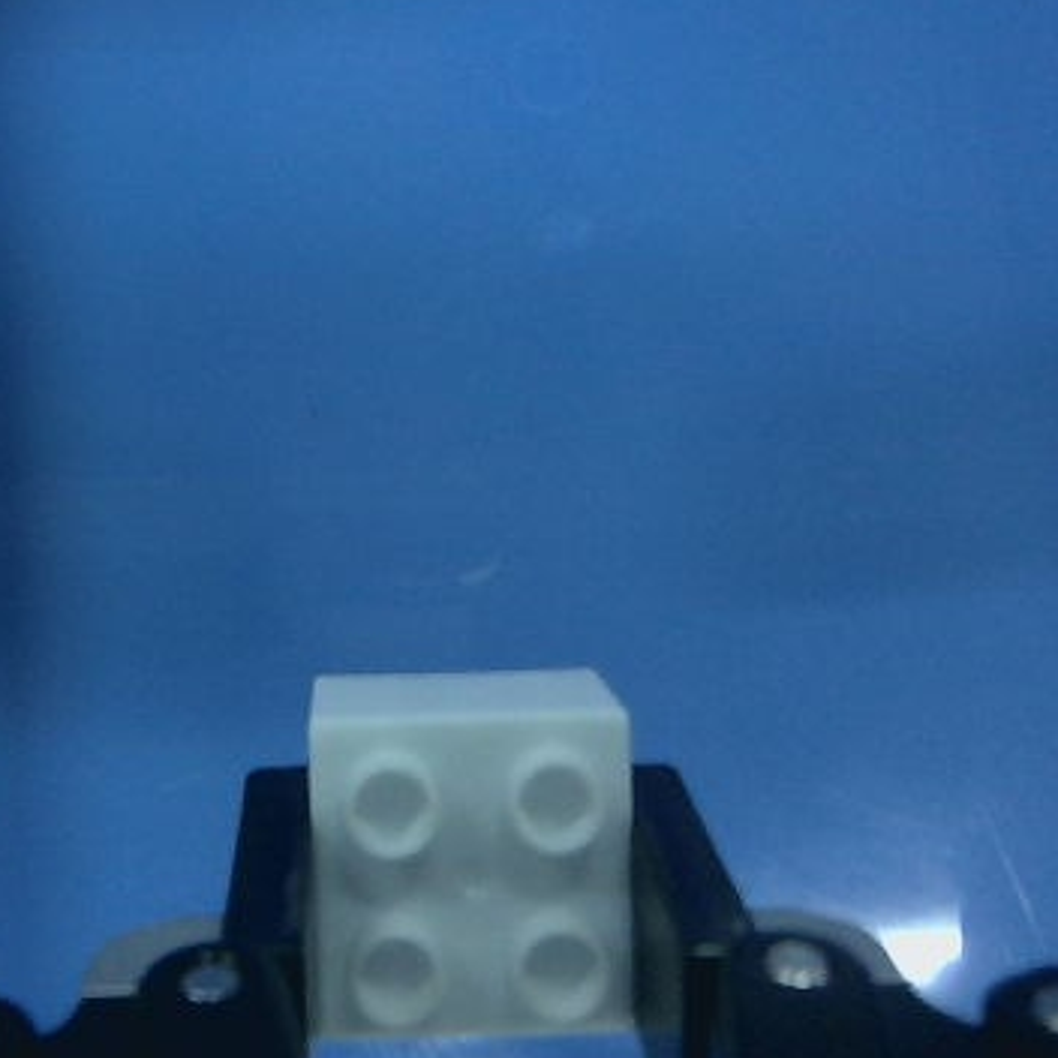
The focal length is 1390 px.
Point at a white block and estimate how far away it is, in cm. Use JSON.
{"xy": [470, 909], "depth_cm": 13.3}
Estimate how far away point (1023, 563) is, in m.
0.220
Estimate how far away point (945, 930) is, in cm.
21.2
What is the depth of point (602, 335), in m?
0.226
